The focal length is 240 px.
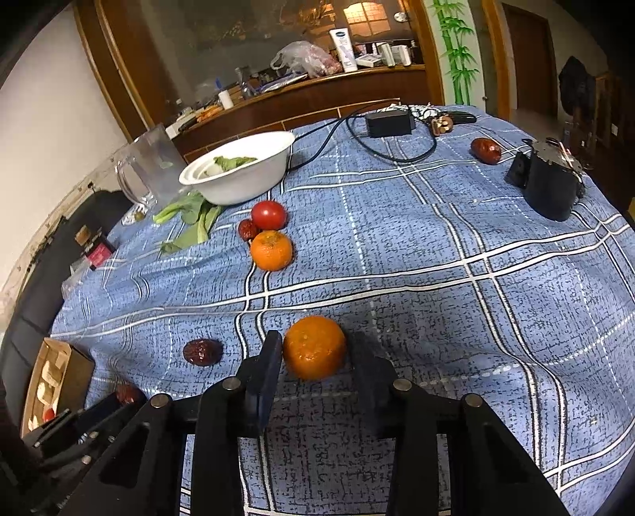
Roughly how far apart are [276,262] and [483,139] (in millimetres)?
268

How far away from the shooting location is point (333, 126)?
0.38 meters

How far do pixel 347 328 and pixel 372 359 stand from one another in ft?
0.15

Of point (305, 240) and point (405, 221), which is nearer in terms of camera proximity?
point (405, 221)

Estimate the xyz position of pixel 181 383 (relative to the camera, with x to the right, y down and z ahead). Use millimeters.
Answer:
(-94, 78, 142)

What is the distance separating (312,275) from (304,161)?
20.8 cm

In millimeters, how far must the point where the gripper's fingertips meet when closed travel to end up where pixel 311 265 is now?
65

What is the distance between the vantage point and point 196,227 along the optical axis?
0.27 metres

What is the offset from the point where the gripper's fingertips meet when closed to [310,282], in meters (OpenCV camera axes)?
(-0.004, -0.030, 0.040)

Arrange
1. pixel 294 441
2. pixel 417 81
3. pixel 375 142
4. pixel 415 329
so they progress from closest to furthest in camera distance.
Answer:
pixel 294 441, pixel 415 329, pixel 375 142, pixel 417 81

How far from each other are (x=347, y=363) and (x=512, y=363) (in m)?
0.09

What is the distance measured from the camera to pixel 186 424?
2.43 inches

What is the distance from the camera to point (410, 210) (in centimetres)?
18.1

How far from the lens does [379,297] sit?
145 mm

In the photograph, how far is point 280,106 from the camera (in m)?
0.67

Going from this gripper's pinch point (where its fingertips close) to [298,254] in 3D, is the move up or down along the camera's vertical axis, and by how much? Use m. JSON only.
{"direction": "up", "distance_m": 0.052}

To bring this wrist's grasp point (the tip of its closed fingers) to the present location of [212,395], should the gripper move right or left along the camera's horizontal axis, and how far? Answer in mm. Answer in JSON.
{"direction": "left", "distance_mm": 35}

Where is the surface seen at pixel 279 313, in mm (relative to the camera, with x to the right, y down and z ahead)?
(-23, 26, 160)

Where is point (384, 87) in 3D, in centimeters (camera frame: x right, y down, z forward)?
(21.7, -57.5, 56.5)

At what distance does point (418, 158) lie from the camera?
0.24m

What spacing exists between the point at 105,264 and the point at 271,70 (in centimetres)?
91.3

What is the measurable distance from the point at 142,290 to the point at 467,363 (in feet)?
0.99

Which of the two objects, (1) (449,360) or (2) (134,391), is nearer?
(1) (449,360)

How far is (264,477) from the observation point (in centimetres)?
9.2

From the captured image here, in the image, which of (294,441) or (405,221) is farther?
(405,221)

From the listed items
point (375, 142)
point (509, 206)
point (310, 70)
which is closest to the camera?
point (509, 206)

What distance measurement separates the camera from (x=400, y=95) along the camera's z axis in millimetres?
574
